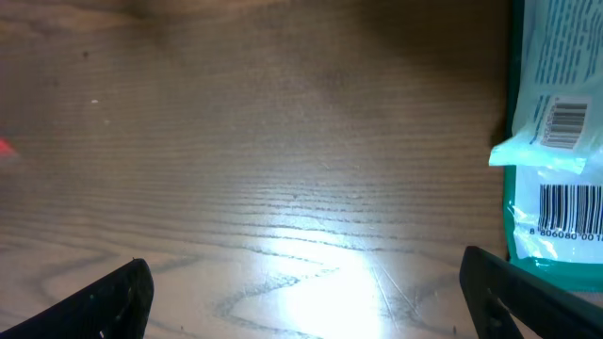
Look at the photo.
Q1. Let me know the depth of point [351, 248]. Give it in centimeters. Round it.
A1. 21 cm.

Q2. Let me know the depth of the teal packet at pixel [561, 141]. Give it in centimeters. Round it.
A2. 15 cm.

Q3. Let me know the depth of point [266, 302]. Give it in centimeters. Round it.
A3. 24 cm.

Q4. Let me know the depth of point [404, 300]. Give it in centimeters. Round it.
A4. 21 cm.

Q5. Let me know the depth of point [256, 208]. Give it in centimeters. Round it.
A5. 22 cm.

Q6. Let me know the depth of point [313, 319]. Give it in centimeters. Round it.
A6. 23 cm.

